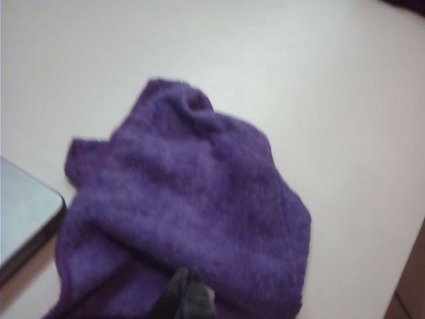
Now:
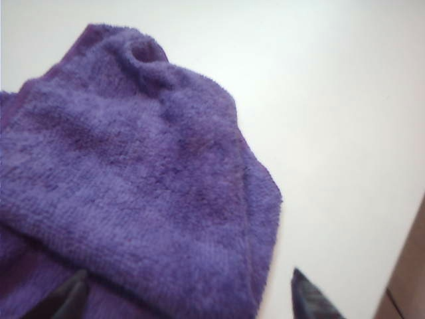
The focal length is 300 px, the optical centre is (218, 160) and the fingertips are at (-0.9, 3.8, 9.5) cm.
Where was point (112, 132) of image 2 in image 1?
[179, 169]
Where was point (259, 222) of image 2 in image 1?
[295, 237]
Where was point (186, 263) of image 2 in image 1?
[250, 268]
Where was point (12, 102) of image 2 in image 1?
[102, 148]
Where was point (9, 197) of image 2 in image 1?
[126, 222]
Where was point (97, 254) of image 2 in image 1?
[190, 261]
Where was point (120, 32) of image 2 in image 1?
[175, 86]
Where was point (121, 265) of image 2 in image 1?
[206, 269]
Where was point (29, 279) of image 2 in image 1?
[133, 280]
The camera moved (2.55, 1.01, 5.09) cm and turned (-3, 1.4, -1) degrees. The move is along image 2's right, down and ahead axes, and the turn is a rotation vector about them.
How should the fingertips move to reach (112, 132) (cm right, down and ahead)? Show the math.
Same point in image 1: (179, 169)
Lens distortion: small
Corrected for the turn = (179, 169) rotated by (3, -1.4, 1) degrees = (172, 153)
Shift in x = 172 − 112 = 60 px
Pixels from centre = 172 − 218 = -46 px
Depth = (focal length × move right − pixels from centre × move ahead) / shift = (300 × 2.55 − (-46) × 5.09) / 60 = (765 − (-234.14)) / 60 = 999.14 / 60 = 16.7 cm
Right of the camera = (x − centre x) × depth / focal length = (112 − 218) × 16.7 / 300 = -5.9 cm
Down from the camera = (y − centre y) × depth / focal length = (132 − 160) × 16.7 / 300 = -1.6 cm
From the fingertips = (right, down, depth) − fingertips = (-5.9, -1.6, 16.7) − (-0.9, 3.8, 9.5) = (-5.0, -5.4, 7.2) cm
Between the fingers? no
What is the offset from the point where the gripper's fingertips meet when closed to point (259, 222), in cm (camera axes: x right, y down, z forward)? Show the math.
Same point in image 1: (295, 237)
Lens distortion: small
Corrected for the turn = (295, 237) rotated by (3, -1.4, 1) degrees = (285, 221)
Shift in x = 285 − 259 = 26 px
Pixels from centre = 285 − 218 = 67 px
Depth = (focal length × move right − pixels from centre × move ahead) / shift = (300 × 2.55 − 67 × 5.09) / 26 = (765 − 341.03) / 26 = 423.97 / 26 = 16.3 cm
Right of the camera = (x − centre x) × depth / focal length = (259 − 218) × 16.3 / 300 = 2.2 cm
Down from the camera = (y − centre y) × depth / focal length = (222 − 160) × 16.3 / 300 = 3.4 cm
From the fingertips = (right, down, depth) − fingertips = (2.2, 3.4, 16.3) − (-0.9, 3.8, 9.5) = (3.1, -0.4, 6.8) cm
Between the fingers? no
